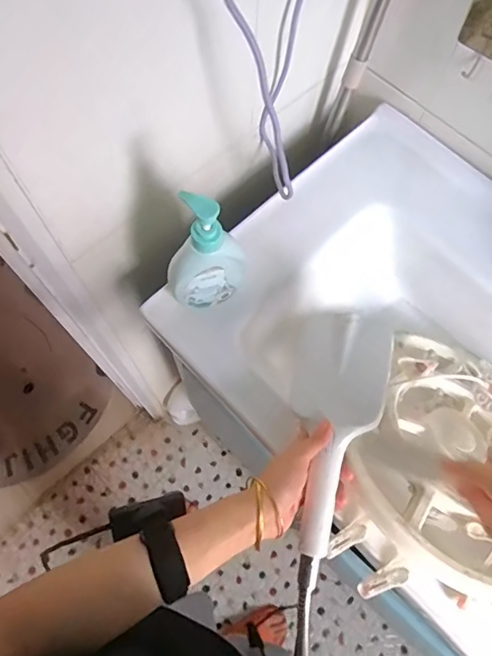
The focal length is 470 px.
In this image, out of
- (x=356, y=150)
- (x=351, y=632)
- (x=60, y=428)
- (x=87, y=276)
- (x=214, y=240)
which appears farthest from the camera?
(x=60, y=428)

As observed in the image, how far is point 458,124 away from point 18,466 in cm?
130.5

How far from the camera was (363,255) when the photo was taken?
0.684m

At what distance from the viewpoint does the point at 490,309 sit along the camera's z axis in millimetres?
643

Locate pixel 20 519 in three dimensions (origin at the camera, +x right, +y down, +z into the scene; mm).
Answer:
(-602, 512, 1253)

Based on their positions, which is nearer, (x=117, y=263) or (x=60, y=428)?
(x=117, y=263)

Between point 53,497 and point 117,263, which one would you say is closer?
point 117,263

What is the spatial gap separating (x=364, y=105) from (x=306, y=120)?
86 mm

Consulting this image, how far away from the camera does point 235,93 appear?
54.0 centimetres

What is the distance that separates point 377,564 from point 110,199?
494 mm

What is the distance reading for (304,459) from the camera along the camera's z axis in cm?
44.9

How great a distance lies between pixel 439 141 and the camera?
2.246 ft

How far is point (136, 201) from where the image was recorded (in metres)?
0.559

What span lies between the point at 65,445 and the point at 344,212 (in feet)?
3.413

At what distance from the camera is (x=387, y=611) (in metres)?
1.189

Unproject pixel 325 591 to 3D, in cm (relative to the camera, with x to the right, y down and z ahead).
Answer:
(20.5, 67.6, 120.4)

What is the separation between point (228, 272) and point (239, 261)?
0.019 metres

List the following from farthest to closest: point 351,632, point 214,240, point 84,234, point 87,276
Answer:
point 351,632
point 87,276
point 84,234
point 214,240

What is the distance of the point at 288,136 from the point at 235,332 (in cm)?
31.8

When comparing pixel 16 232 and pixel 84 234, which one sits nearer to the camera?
pixel 16 232

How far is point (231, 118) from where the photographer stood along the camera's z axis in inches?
22.43

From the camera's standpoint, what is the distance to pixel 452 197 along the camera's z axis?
2.198 ft

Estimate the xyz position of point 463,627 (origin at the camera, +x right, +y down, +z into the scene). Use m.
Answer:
(0.220, 0.302, 0.473)
